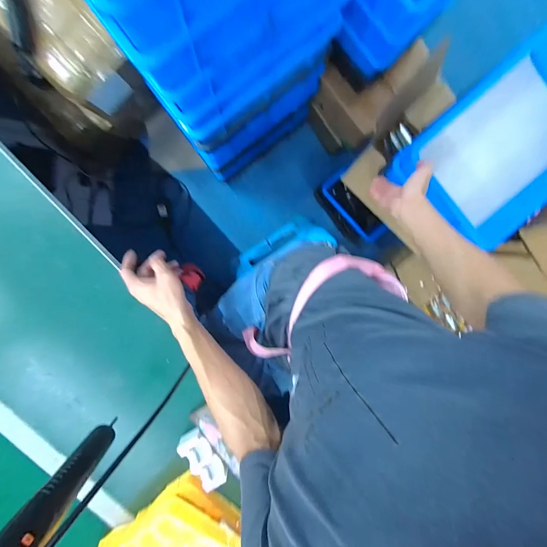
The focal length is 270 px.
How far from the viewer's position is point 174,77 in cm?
41.5

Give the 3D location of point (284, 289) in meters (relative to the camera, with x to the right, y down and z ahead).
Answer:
(0.020, 0.030, 0.486)

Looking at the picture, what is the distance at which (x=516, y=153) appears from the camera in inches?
23.99

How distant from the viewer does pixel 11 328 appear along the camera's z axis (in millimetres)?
471

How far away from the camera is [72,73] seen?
0.635 metres

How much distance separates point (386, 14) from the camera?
1.792 ft

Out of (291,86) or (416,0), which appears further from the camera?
(291,86)

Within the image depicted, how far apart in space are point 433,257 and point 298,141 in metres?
0.853

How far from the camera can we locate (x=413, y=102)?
75.6 cm

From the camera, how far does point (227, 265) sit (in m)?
1.240

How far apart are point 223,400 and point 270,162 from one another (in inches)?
38.39

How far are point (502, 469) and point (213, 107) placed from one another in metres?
0.632

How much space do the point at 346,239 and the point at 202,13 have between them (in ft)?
2.876

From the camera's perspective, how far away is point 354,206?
1.025 metres

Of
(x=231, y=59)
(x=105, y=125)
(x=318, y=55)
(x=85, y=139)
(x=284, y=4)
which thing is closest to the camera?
(x=284, y=4)

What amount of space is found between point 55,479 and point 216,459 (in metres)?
0.240

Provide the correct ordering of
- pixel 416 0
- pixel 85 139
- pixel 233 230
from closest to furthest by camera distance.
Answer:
pixel 416 0 → pixel 85 139 → pixel 233 230

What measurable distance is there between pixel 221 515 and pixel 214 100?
0.755 meters

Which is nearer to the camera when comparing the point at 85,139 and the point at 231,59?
the point at 231,59

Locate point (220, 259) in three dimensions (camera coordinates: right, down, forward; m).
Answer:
(-0.247, -0.067, 1.240)

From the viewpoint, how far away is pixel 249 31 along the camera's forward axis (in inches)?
16.29

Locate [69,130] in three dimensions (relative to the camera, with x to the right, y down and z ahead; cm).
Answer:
(-68.8, -48.0, 89.7)

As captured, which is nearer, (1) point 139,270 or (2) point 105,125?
(1) point 139,270
